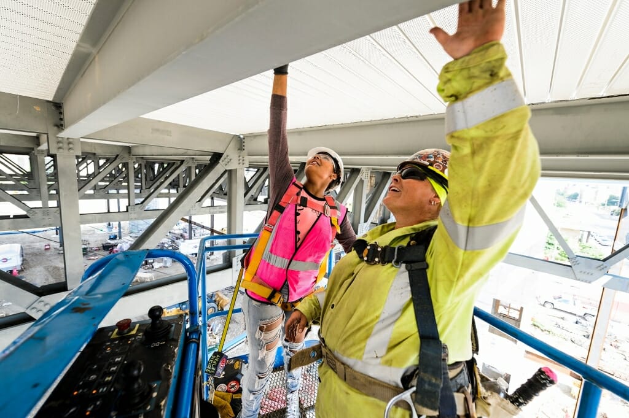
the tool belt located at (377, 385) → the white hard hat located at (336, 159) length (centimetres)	112
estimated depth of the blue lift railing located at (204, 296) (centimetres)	184
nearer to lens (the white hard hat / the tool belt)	tool belt
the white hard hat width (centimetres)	24
